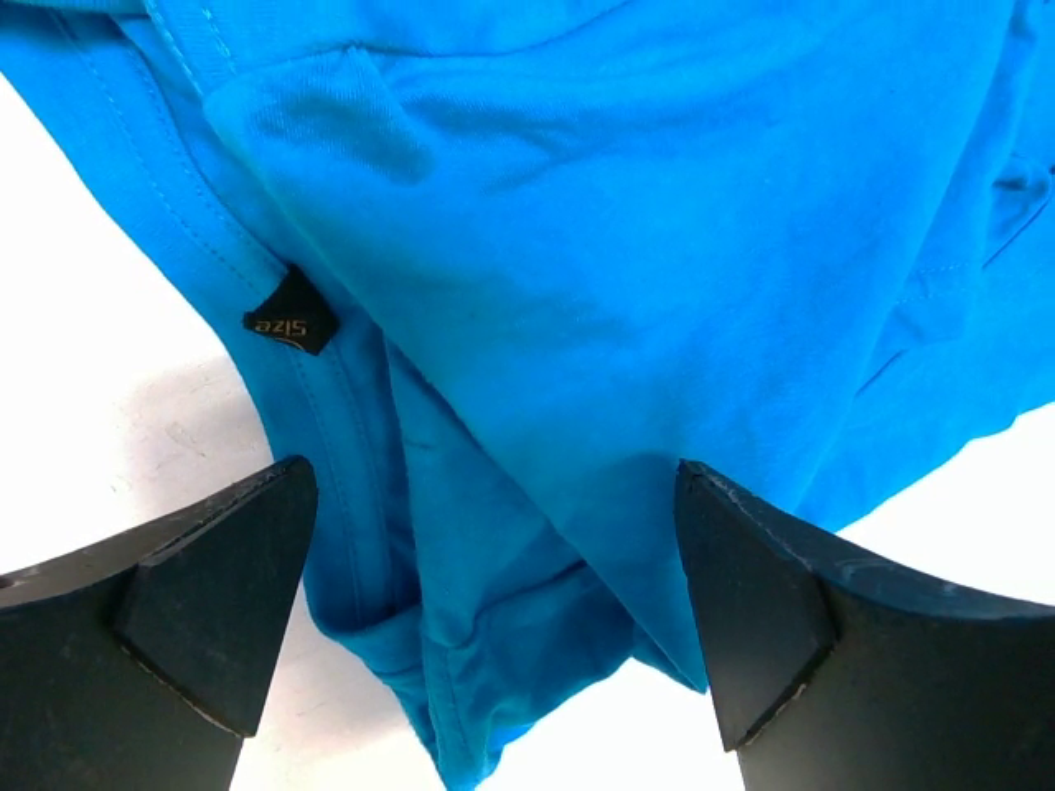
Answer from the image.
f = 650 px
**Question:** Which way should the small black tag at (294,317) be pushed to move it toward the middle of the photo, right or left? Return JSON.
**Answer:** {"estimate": "right"}

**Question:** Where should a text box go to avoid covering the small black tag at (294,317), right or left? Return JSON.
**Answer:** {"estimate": "right"}

